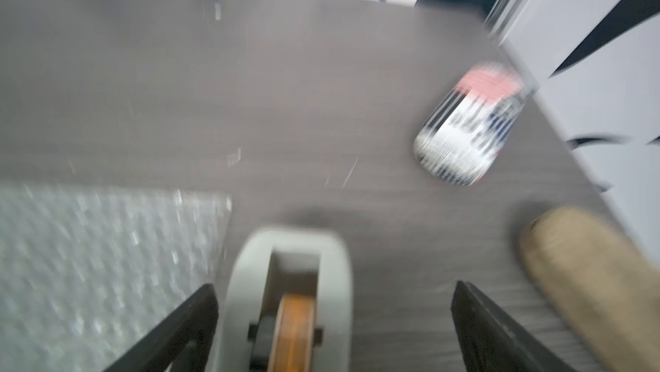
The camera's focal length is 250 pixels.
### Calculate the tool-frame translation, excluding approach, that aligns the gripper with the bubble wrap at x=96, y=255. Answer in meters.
0.139 m left, 0.022 m down

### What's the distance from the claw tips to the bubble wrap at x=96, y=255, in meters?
0.145 m

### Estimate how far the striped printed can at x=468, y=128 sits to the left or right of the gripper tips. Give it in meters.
0.093 m right

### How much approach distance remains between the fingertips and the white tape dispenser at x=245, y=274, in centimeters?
0.8 cm

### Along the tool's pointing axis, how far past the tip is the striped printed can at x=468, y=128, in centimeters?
11.2 cm

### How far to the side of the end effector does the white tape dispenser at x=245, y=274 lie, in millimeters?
40 mm left

